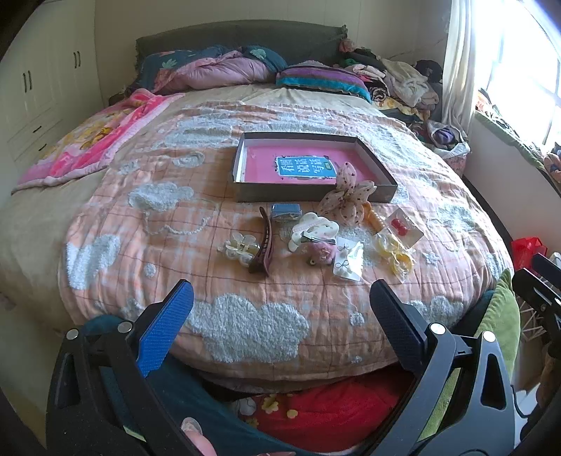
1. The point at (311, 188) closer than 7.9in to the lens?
no
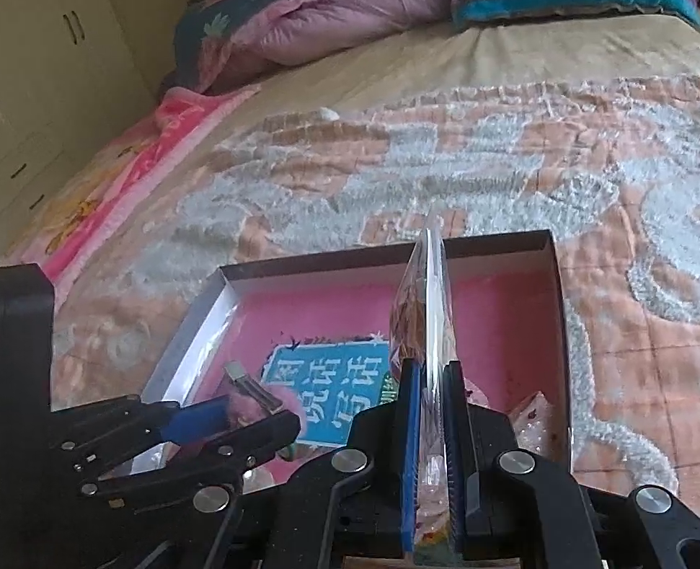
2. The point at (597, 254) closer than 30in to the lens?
yes
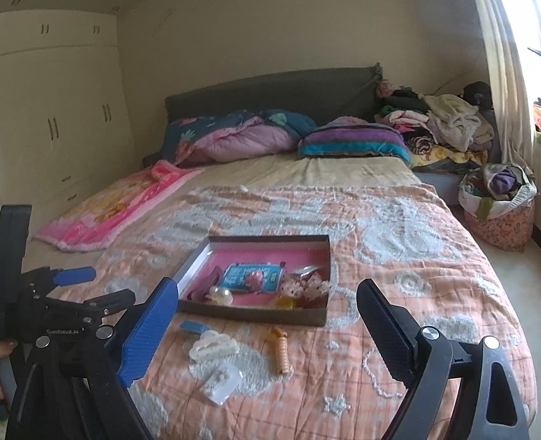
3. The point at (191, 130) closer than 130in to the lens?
yes
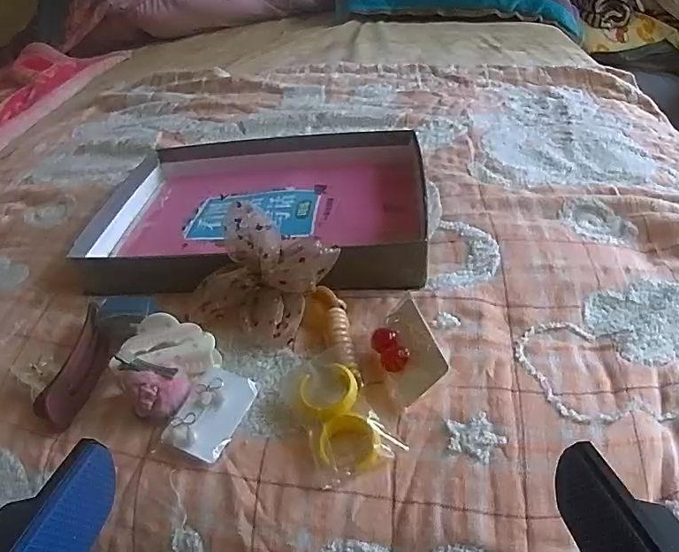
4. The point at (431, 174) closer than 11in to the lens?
no
